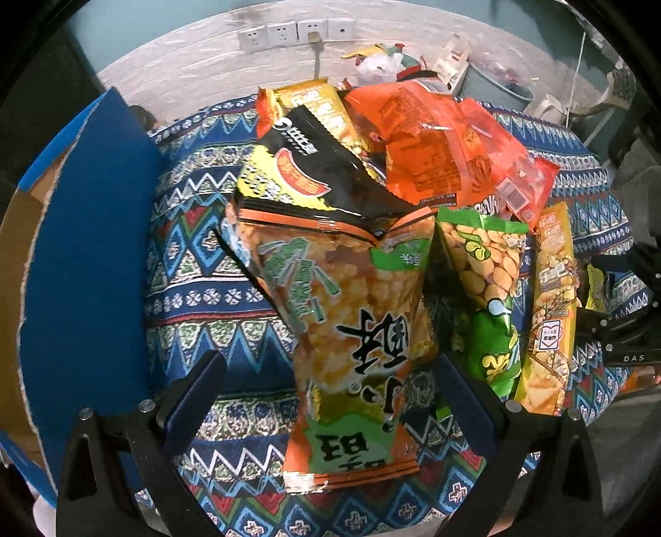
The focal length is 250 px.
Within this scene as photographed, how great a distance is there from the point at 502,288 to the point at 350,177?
9.7 cm

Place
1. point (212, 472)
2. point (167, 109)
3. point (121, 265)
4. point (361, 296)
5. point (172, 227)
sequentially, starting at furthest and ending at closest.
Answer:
point (167, 109) → point (172, 227) → point (121, 265) → point (212, 472) → point (361, 296)

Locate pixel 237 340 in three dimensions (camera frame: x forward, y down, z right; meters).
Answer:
(0.148, 0.039, -0.057)

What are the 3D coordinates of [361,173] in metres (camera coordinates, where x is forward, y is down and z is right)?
(0.119, -0.052, 0.016)

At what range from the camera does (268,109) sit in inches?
6.64

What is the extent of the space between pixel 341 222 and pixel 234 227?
73 mm

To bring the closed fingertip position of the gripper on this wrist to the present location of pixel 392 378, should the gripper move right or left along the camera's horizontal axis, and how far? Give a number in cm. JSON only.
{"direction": "right", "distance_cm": 2.3}

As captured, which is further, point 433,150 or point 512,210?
point 512,210

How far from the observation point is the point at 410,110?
0.129 m

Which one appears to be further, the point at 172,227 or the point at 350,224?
the point at 172,227

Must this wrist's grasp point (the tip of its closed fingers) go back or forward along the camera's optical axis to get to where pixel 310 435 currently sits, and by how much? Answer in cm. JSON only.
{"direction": "back", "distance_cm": 3.4}

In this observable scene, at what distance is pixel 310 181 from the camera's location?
108 millimetres

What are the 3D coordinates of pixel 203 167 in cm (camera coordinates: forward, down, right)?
(18.3, -9.5, -10.7)

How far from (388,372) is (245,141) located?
21.7 centimetres

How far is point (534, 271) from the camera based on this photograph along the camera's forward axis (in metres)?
0.184

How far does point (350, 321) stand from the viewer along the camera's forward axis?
0.081 meters

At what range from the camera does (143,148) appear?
0.555ft

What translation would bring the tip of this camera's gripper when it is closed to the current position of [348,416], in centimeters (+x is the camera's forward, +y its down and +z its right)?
(-4.5, 1.7, 0.8)

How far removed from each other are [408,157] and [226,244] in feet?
0.443

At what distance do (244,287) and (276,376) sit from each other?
0.200ft

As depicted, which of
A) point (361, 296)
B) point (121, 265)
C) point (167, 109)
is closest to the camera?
point (361, 296)

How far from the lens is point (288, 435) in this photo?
13.4 cm

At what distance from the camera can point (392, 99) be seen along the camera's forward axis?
0.435ft

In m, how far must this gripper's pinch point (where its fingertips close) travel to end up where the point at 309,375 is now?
0.044

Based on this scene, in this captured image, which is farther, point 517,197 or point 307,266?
point 517,197

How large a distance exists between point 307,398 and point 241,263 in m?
0.101

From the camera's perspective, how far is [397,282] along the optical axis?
0.275 ft
